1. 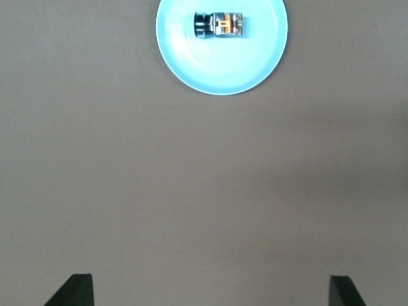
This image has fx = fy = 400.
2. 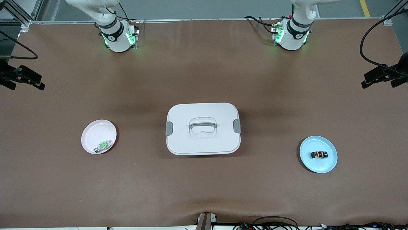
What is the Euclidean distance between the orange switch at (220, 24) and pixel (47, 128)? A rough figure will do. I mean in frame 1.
31 centimetres
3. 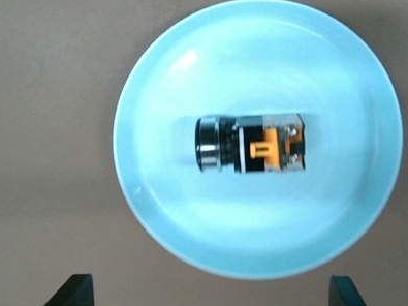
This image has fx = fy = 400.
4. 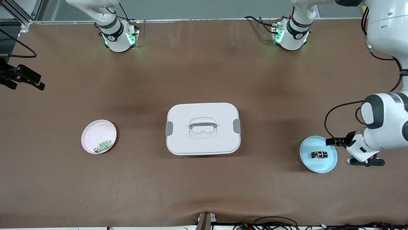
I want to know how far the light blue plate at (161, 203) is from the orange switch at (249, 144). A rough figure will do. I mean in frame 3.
8 centimetres
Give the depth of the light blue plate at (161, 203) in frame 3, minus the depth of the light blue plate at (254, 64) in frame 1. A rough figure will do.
-29 centimetres
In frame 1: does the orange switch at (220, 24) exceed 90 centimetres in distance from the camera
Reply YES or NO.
NO
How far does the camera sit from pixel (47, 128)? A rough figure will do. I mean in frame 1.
63 centimetres
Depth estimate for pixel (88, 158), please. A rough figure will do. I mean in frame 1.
63 centimetres
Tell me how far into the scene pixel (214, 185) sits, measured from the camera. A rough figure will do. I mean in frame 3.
28 centimetres
